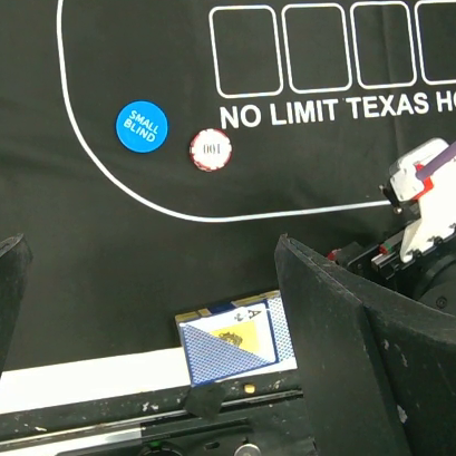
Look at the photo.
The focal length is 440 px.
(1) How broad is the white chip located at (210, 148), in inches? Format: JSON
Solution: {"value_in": 1.6}
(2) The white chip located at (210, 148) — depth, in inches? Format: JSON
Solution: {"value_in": 17.0}
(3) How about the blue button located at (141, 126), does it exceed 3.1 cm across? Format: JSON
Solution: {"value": true}
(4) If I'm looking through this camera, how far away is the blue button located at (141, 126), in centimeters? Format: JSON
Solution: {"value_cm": 42.8}
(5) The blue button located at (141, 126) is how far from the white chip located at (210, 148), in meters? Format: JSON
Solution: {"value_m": 0.071}
